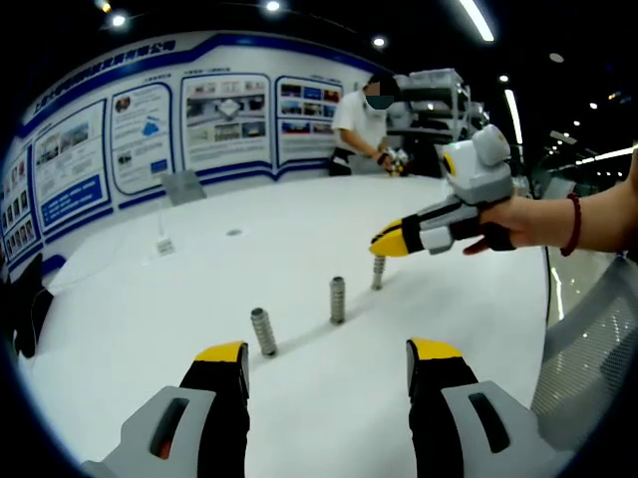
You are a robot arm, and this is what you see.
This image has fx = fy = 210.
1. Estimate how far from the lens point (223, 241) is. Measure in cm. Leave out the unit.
43.5
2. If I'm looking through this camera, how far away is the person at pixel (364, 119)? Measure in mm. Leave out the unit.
1278
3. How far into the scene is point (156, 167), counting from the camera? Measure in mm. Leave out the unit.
1432
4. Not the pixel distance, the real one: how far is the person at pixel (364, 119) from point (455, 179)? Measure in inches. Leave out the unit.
53.5
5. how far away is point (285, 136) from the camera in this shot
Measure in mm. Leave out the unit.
2137
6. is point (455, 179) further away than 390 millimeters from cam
No.
